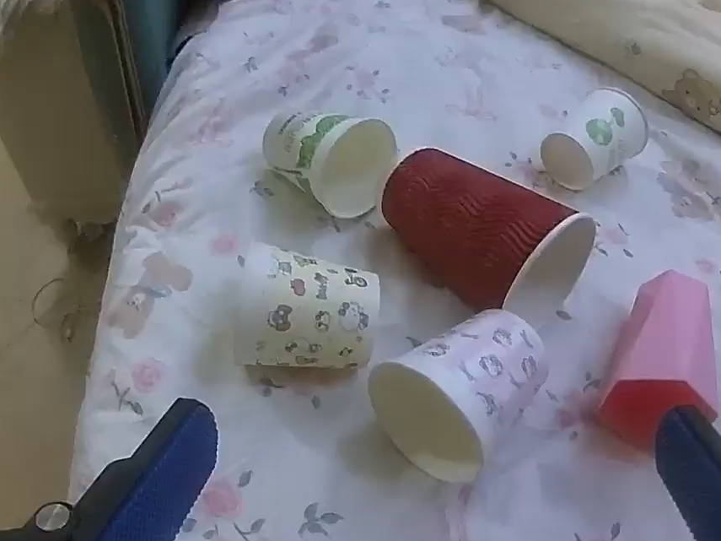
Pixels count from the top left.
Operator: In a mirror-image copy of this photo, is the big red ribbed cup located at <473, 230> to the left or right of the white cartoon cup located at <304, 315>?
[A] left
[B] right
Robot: [A]
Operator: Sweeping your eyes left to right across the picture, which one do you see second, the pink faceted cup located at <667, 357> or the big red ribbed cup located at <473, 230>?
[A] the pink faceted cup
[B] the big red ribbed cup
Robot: [A]
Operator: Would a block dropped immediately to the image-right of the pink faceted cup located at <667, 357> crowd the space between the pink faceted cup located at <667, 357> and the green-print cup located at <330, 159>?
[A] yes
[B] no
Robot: [B]
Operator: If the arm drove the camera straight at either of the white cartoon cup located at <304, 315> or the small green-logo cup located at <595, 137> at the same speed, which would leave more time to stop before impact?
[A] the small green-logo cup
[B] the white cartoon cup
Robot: [A]
